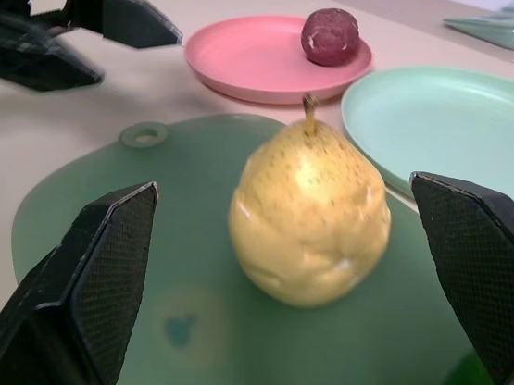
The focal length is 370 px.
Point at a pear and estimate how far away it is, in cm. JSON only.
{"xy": [309, 216], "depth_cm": 13.8}
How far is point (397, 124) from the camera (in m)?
0.308
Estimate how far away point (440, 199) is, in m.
0.087
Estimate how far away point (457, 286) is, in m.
0.080
